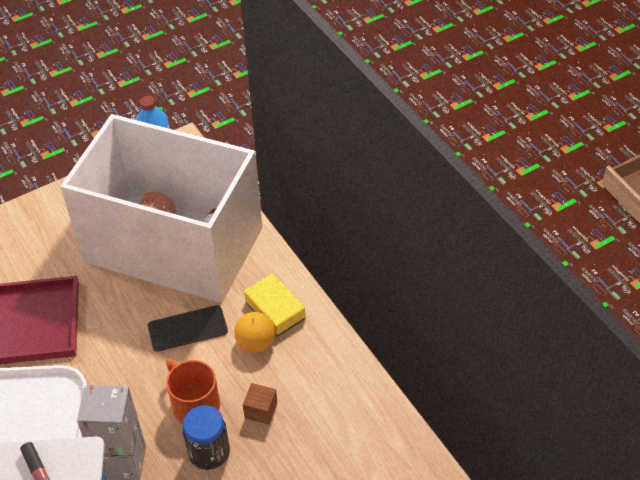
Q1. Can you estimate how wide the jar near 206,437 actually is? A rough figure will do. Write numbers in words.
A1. Seven centimetres

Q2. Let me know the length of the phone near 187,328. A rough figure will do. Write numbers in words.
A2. Fourteen centimetres

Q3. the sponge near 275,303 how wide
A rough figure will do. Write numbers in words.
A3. Seven centimetres

